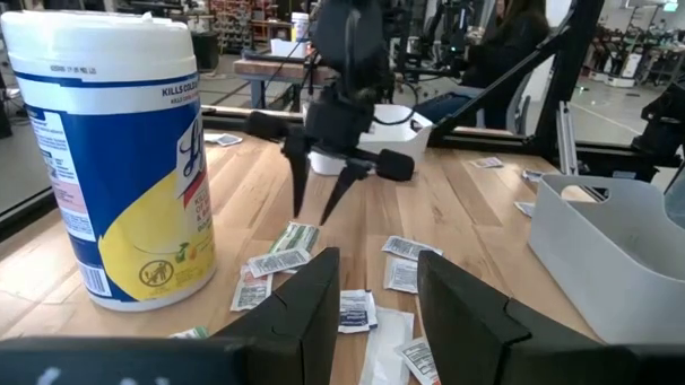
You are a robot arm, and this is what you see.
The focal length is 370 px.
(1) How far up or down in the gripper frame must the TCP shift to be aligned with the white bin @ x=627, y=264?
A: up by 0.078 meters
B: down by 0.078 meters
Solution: B
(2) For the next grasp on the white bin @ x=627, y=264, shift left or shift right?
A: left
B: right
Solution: B
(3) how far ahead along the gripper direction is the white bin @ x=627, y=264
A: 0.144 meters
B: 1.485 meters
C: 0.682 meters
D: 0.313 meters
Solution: A
